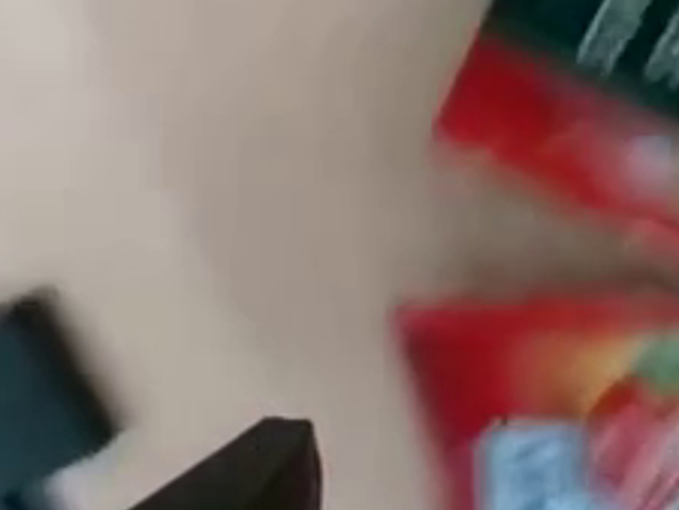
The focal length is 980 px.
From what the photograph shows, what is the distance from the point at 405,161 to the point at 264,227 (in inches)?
0.88

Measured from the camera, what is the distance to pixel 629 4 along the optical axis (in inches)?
3.93

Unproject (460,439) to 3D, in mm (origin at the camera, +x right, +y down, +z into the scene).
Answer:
(16, 24, 128)

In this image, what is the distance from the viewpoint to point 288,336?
135 millimetres

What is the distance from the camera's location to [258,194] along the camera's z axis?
5.05 inches

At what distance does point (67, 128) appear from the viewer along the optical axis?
136 millimetres

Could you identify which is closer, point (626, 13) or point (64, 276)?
point (626, 13)

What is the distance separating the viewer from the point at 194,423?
0.482 ft

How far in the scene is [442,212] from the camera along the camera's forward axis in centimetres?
11.9

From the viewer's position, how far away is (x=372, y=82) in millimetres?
117

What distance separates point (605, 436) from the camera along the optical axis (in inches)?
4.71

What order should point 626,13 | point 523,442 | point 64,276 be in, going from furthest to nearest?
point 64,276
point 523,442
point 626,13

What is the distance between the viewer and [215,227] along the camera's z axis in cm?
13.3

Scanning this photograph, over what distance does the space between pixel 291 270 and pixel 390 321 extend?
15 mm

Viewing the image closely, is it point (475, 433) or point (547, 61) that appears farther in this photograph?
point (475, 433)

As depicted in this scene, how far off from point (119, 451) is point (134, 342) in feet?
0.068

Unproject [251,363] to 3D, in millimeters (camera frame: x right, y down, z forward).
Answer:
(-12, 15, 139)

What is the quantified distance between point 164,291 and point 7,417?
35 millimetres

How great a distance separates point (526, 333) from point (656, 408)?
1.8cm

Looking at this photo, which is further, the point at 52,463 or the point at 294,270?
the point at 52,463

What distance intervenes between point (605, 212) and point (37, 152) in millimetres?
78

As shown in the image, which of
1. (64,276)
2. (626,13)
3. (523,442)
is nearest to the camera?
(626,13)

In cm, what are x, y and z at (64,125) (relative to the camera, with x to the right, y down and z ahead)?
(-3.6, -1.7, 13.6)
